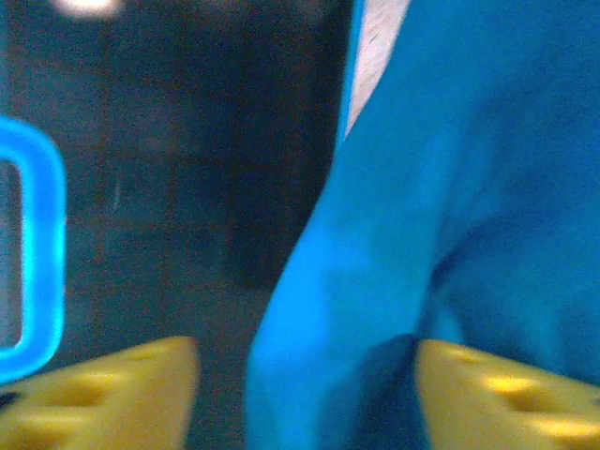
Could you estimate how far the point at [156, 336] is from the camera, in centimetres? -> 21.8 centimetres.
What's the z-distance of the point at [167, 38] from the camera, in centimetres? -> 18.7 centimetres.
Determine the additional camera distance of the point at [309, 182] over the point at [135, 40]. I need it in centimetres. -> 6.0 centimetres.
Give me the range from the camera to the point at [166, 117]. I need it in centimetres. -> 19.5 centimetres.
How far is it from the point at [135, 40] over to the point at [166, 117], in centimetres? -> 3.9 centimetres.
Give me the range from the camera to the point at [69, 28]. I need it in centimetres. -> 16.9 centimetres.
How much distance lies between the point at [36, 67] and the point at [69, 28], point to point, in centimetres? -> 2.4 centimetres.
Guess how far the point at [36, 67] is from the lens. I need it in centimetres. -> 16.6 centimetres.
